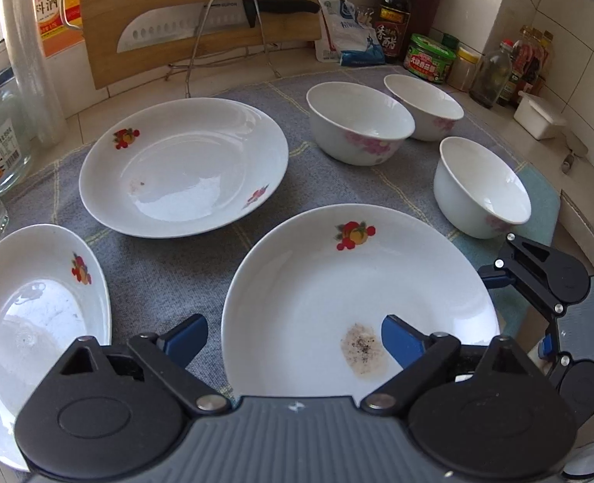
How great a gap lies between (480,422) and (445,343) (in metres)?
0.048

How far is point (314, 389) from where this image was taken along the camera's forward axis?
0.504 ft

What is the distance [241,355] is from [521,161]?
51.8cm

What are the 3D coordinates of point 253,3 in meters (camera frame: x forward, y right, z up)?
(0.290, -0.059, 0.324)

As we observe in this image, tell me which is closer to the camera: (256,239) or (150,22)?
(256,239)

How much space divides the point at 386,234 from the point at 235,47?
0.328 metres

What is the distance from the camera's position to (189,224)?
0.648ft

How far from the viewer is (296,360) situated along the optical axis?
16.2 centimetres

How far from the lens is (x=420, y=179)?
0.285m

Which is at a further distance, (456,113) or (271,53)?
(271,53)

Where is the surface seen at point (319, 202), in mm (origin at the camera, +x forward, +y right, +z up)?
(245, 19, 33)

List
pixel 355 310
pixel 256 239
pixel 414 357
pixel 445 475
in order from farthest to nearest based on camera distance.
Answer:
pixel 256 239 > pixel 355 310 > pixel 414 357 > pixel 445 475

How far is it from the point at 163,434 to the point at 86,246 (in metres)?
0.163

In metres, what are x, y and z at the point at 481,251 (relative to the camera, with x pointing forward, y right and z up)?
(0.241, 0.181, -0.009)

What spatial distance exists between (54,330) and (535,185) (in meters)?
0.611

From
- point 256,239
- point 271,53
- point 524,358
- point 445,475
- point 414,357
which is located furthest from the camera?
point 271,53

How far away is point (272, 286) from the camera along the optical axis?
17.7 centimetres

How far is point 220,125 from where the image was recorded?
27.2 cm

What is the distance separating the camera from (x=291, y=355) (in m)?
0.163

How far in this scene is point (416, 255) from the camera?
206 mm

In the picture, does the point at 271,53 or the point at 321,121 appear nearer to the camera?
the point at 321,121

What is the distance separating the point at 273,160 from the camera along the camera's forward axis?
0.767 ft

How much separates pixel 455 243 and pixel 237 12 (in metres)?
0.386
